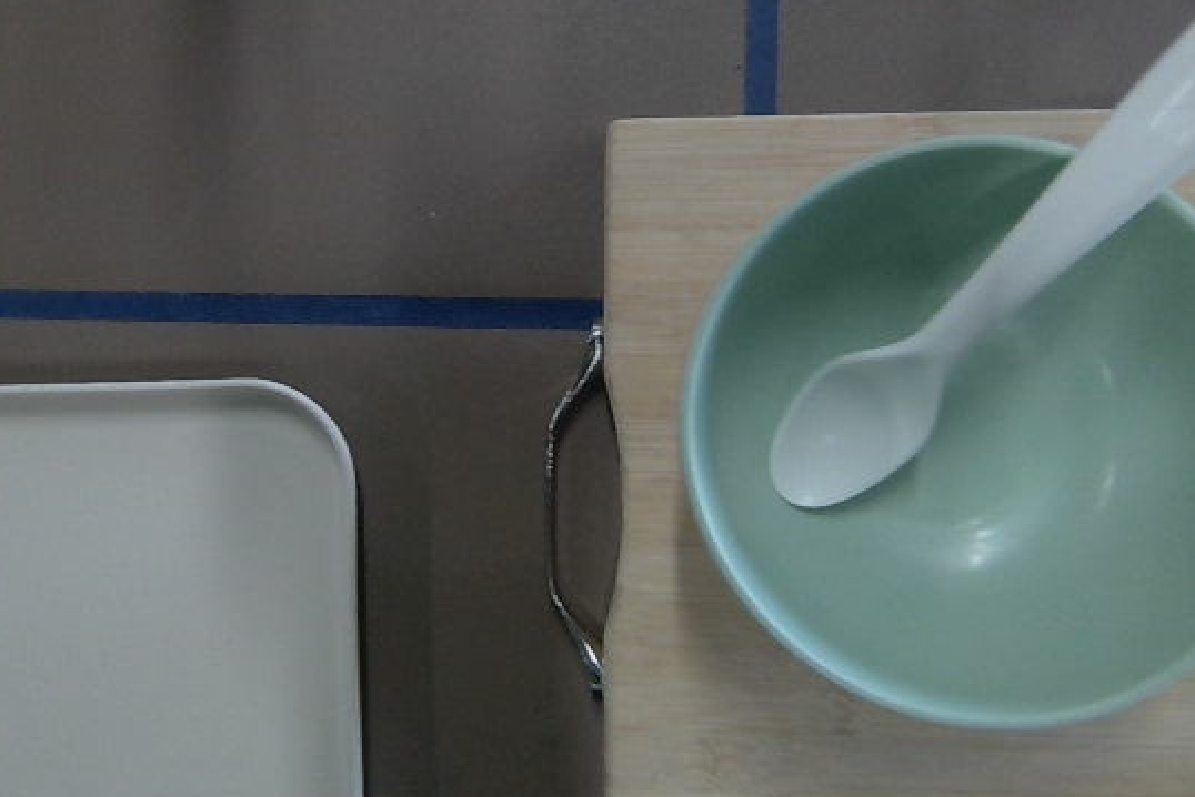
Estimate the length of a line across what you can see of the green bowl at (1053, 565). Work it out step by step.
Actual size: about 13.5 cm
Edges: (967, 138), (967, 724)
Apparent size = 724 - 138 = 586 px
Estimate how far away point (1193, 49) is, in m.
0.210
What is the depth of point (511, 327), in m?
0.335
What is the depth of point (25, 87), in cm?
35.3
